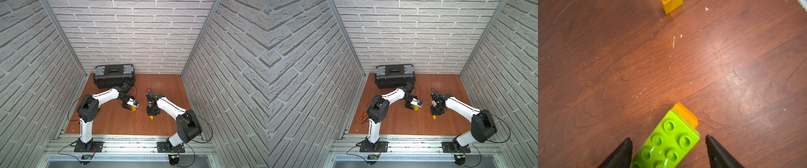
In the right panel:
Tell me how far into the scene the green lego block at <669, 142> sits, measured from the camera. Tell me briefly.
The range from the camera to the green lego block at <669, 142> is 0.079 m.
